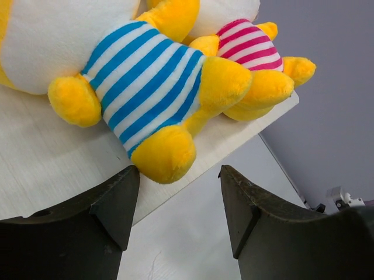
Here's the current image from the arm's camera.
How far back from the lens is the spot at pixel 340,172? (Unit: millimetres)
698 mm.
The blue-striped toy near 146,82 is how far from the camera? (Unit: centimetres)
12.9 cm.
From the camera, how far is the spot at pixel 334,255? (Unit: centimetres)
3.9 cm.
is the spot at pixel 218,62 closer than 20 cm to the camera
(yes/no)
Yes.
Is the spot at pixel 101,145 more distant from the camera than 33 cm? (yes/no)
No.
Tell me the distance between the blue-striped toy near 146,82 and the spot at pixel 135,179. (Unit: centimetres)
5.7 cm.
